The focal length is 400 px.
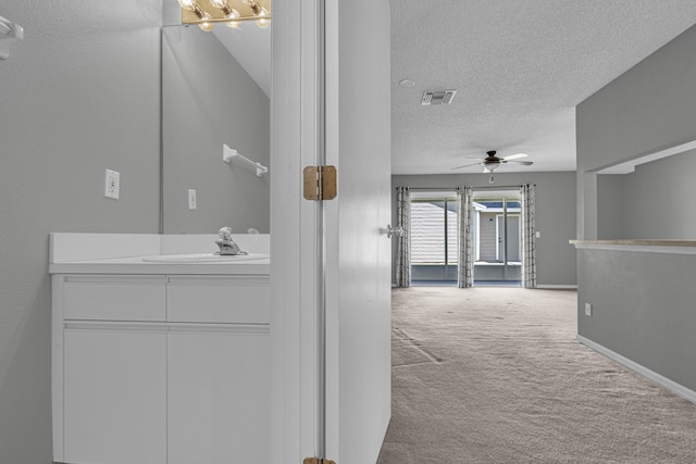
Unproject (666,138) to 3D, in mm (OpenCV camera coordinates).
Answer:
(2114, -622, 2664)

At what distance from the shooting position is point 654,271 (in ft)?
8.91

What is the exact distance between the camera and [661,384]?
2578 mm

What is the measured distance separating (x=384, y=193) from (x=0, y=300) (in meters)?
1.47

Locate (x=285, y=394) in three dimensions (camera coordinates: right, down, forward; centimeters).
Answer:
(-16, 42, 103)

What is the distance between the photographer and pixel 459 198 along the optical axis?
8.15 meters

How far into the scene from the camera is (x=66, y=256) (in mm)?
1480

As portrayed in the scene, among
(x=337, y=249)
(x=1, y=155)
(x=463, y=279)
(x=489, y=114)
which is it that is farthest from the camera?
(x=463, y=279)

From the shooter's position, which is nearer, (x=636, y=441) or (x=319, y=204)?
(x=319, y=204)

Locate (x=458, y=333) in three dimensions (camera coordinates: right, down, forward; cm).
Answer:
(110, 101, 400)

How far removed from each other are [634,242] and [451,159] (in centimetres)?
407

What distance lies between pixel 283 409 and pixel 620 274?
3.06 meters

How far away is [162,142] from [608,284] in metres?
3.41

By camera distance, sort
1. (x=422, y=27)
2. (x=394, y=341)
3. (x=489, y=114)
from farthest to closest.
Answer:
1. (x=489, y=114)
2. (x=394, y=341)
3. (x=422, y=27)

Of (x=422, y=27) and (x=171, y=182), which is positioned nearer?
(x=171, y=182)

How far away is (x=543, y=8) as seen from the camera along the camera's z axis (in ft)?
7.68

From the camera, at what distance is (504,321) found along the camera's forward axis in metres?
4.62

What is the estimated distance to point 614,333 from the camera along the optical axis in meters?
3.15

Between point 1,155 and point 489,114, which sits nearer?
point 1,155

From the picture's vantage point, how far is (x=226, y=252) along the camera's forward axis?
1.80 m

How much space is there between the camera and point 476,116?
14.6ft

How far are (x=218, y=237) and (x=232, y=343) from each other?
82 cm

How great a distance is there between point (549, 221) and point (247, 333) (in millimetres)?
7878
